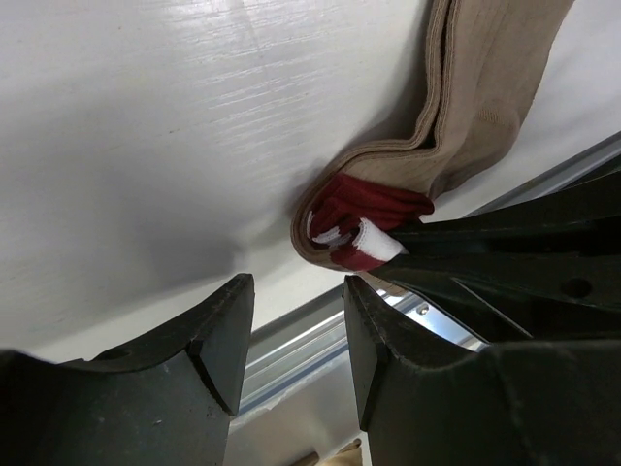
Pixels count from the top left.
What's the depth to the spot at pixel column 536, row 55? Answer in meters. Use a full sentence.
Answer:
From the viewpoint of this photo, the spot at pixel column 536, row 55 is 0.149 meters away.
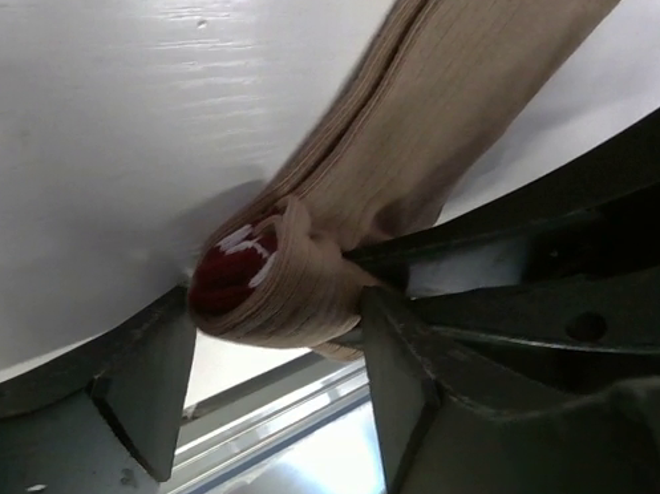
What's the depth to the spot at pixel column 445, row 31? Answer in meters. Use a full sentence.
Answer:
From the viewpoint of this photo, the spot at pixel column 445, row 31 is 0.132 meters away.
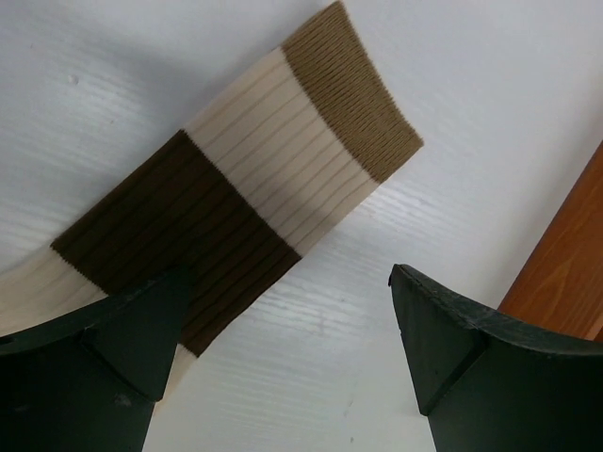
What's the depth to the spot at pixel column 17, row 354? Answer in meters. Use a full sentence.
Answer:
From the viewpoint of this photo, the spot at pixel column 17, row 354 is 0.063 meters away.
